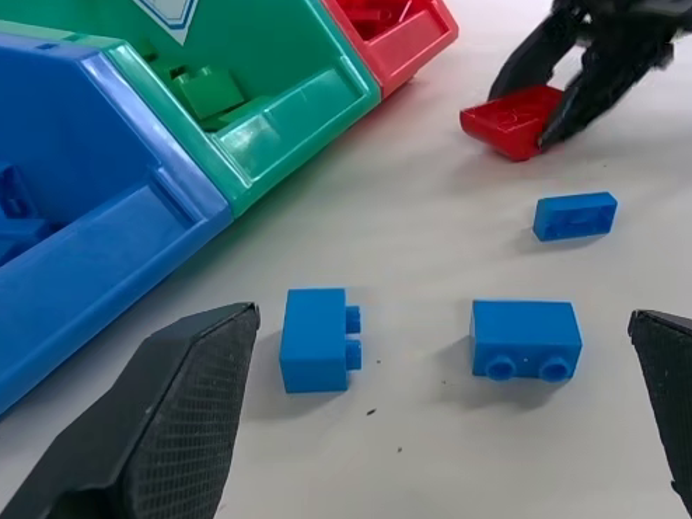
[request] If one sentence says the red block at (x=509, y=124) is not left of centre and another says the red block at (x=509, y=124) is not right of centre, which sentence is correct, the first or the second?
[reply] the first
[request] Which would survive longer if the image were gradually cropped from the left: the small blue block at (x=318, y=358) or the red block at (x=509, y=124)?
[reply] the red block
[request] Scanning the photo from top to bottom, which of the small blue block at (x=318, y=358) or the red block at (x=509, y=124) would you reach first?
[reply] the red block
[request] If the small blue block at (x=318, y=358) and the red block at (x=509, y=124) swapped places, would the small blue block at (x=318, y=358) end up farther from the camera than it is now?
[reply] yes
